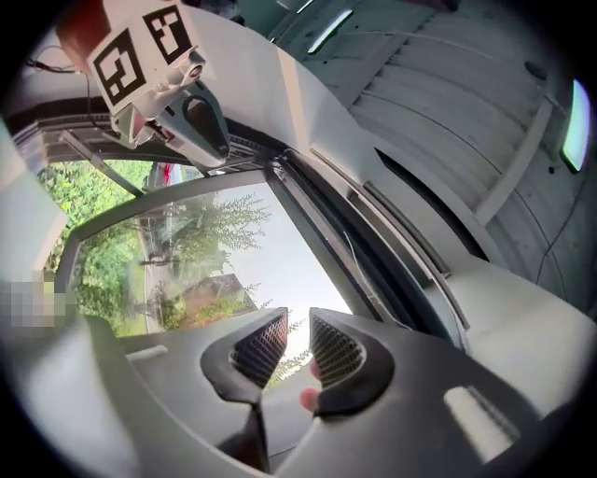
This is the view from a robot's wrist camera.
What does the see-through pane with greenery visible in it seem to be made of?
Glass or clear plastic
So which is further, the point at (415, 189) or the point at (256, 172)? Format: JSON
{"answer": "point at (415, 189)"}
Let me know the depth of the point at (232, 339). Report lengths in meters. A rough figure will do. Format: JSON
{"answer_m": 0.06}
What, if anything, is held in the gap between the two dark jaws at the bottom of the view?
Nothing visible
i need the depth for the spot @ (372, 234)
Report lengths in meters. A rough figure will do. Format: JSON
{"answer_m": 0.26}
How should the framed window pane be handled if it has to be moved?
Gently, by its frame
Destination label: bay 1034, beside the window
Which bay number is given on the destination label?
The label gives bay 1034.
From the camera's point of view, is the point at (394, 131) more than 0.5m away? Format: JSON
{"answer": true}
